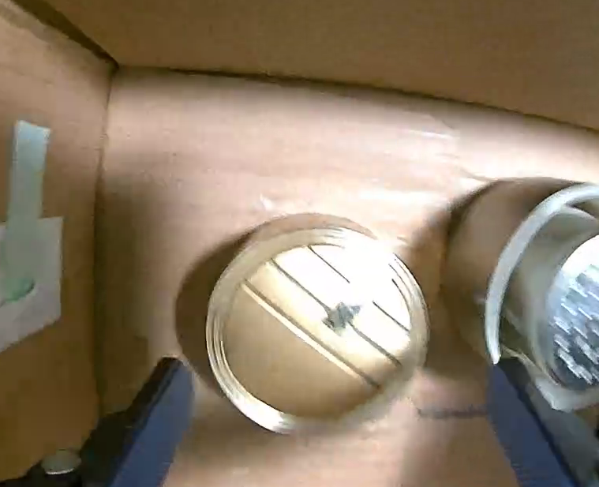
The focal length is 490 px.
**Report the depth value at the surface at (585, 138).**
The depth is 15.1 centimeters.

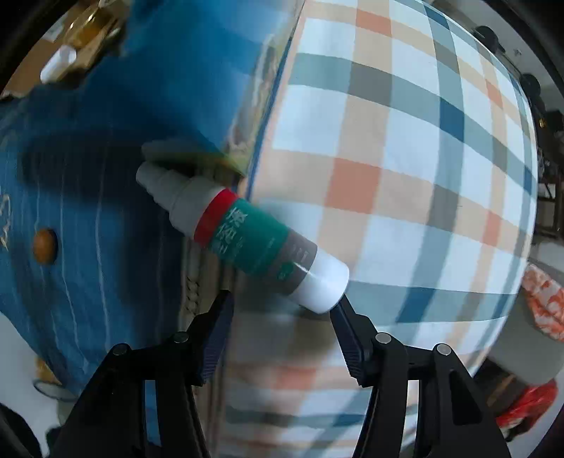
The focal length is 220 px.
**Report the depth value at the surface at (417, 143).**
The depth is 10.8 centimeters.

